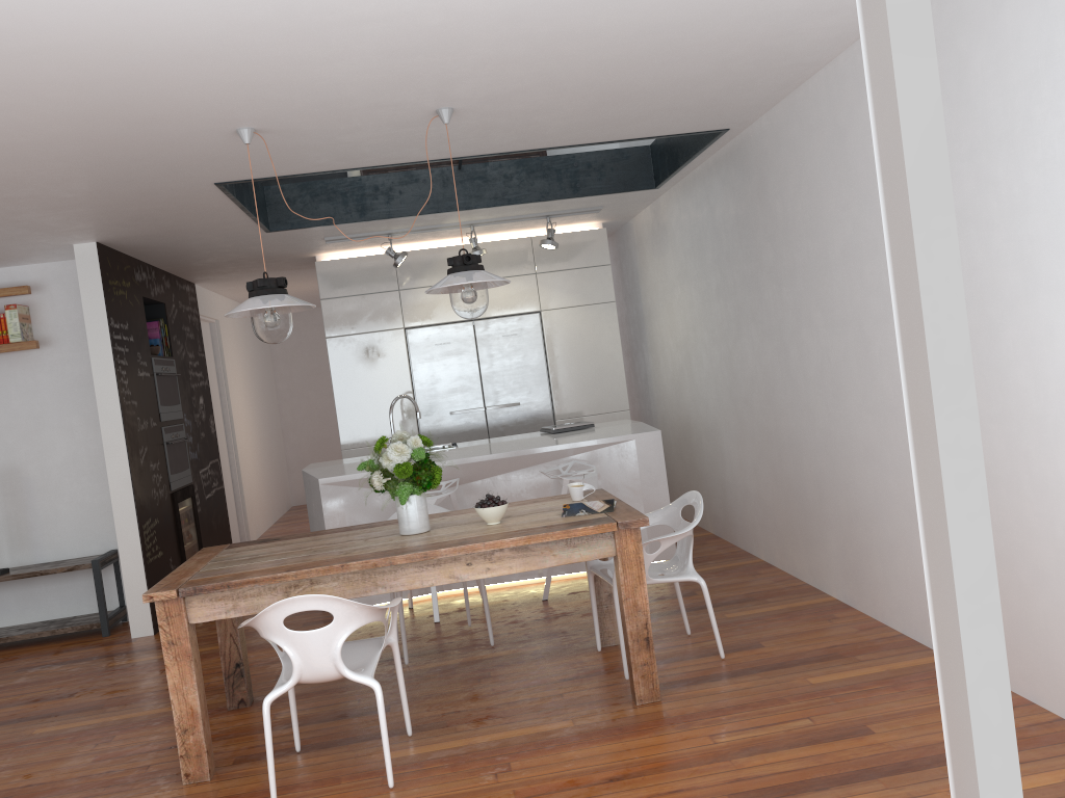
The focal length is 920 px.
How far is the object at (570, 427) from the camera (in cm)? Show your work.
Edge pixels: (540, 431), (594, 423)
Physical span ~ 37.8 cm
Span in pixels = sqrt((594 - 540)**2 + (431 - 423)**2) = 55 px
Depth = focal length * physical span / span in pixels = 920 * 37.8 / 55 = 632.3 cm
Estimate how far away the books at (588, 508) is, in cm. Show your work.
Edge pixels: (562, 510), (614, 503)
Physical span ~ 22.7 cm
Span in pixels = sqrt((614 - 562)**2 + (510 - 503)**2) = 52 px
Depth = focal length * physical span / span in pixels = 920 * 22.7 / 52 = 401.6 cm
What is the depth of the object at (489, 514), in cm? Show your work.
Edge pixels: (475, 512), (508, 506)
Physical span ~ 13.8 cm
Span in pixels = sqrt((508 - 475)**2 + (512 - 506)**2) = 34 px
Depth = focal length * physical span / span in pixels = 920 * 13.8 / 34 = 373.4 cm
